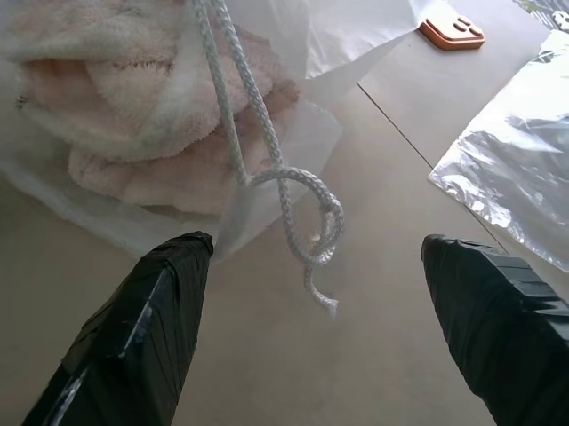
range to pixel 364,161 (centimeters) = 23.1
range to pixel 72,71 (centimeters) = 12.0
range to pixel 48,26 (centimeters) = 11.5
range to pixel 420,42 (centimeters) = 35.2
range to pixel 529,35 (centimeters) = 43.1
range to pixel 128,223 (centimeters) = 15.3
